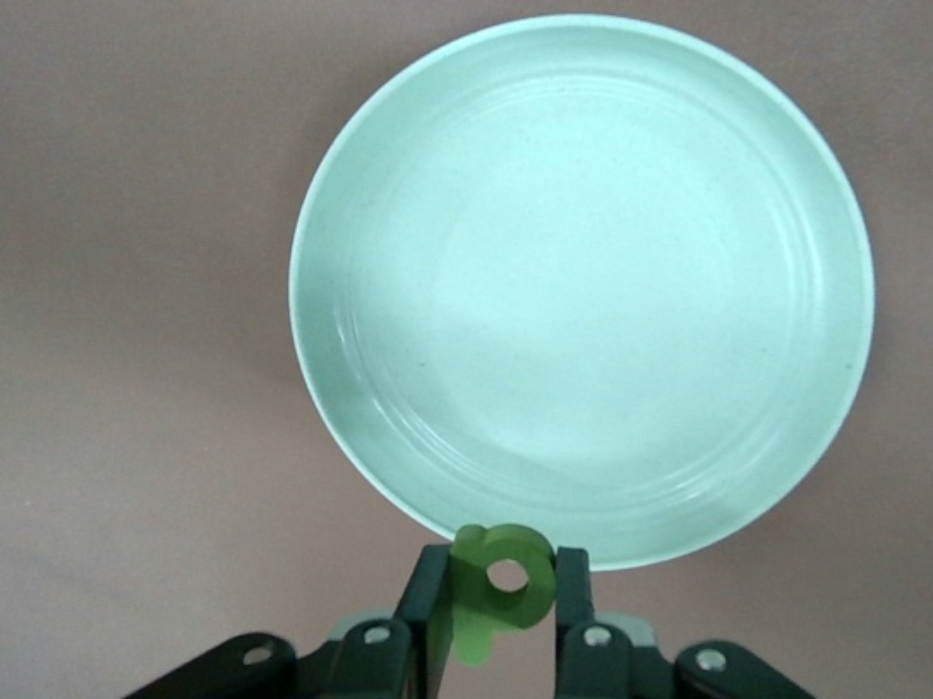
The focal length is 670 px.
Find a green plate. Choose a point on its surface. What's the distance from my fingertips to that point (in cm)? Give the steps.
Where the fingertips would meet: pixel (504, 606), depth: about 16.4 cm
Green plate: pixel (580, 283), depth: about 24.0 cm
Ahead = object depth - fingertip depth = 24.0 - 16.4 = 7.6 cm
Right of the fingertips: about 2.3 cm
Down from the fingertips: about -8.8 cm
Straight-line distance = sqrt(ahead^2 + right^2 + down^2) = sqrt(7.6^2 + 2.3^2 + (-8.8)^2) = 11.9 cm
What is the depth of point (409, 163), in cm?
22.7
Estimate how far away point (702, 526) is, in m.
0.249
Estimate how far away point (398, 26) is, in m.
0.220
